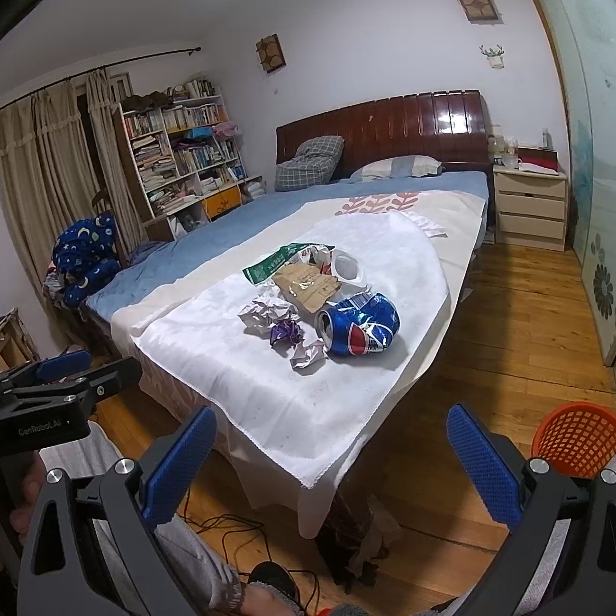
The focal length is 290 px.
Before I pick it up, is the crushed blue can wider than 7.7 centimetres? Return a boolean.
True

What's the distance from my viewpoint to the crushed blue can?
36.4 centimetres.

closest to cam between the drawer chest at x=530, y=202 and the white textured cloth at x=303, y=420?
The white textured cloth.

